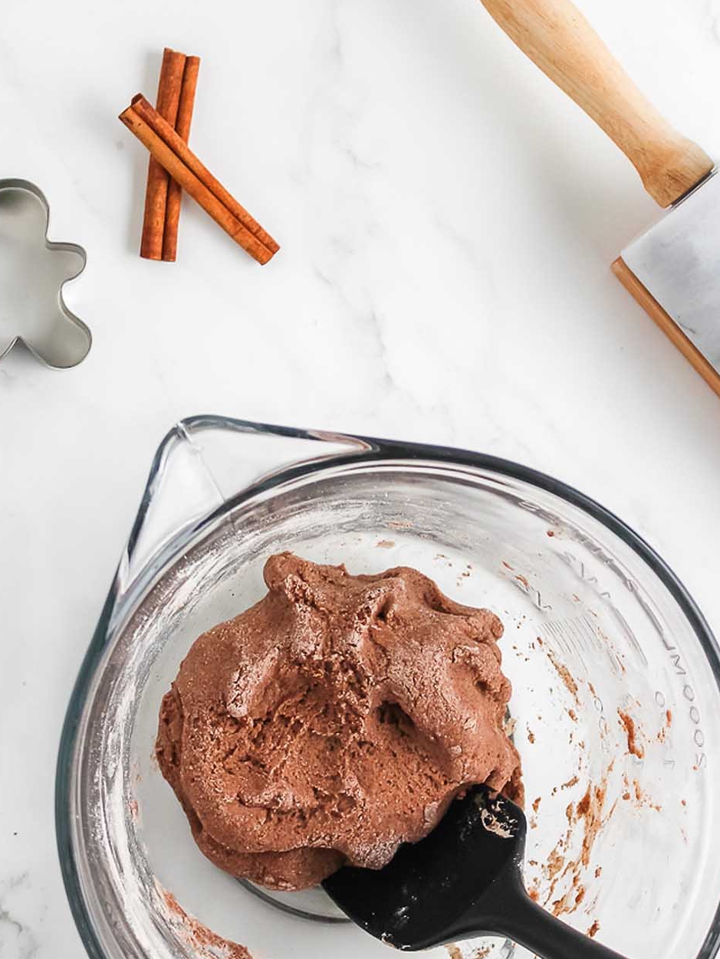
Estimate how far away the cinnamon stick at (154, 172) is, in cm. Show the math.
Endpoints: (174, 51), (149, 258)
Actual size ≈ 7.1 cm
Size in pixels = sqrt((174 - 149)^2 + (258 - 51)^2) = 209 px
Focal length ≈ 2100 px
Distance = focal length * actual size / size in pixels = 2100 * 7.1 / 209 = 71.3 cm
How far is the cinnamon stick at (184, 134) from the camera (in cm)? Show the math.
Endpoints: (191, 55), (166, 261)
Actual size ≈ 7.1 cm
Size in pixels = sqrt((191 - 166)^2 + (261 - 55)^2) = 208 px
Distance = focal length * actual size / size in pixels = 2100 * 7.1 / 208 = 71.7 cm
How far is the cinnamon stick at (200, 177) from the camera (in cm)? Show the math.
Endpoints: (128, 106), (269, 261)
Actual size ≈ 7.1 cm
Size in pixels = sqrt((269 - 128)^2 + (261 - 106)^2) = 210 px
Distance = focal length * actual size / size in pixels = 2100 * 7.1 / 210 = 71.0 cm
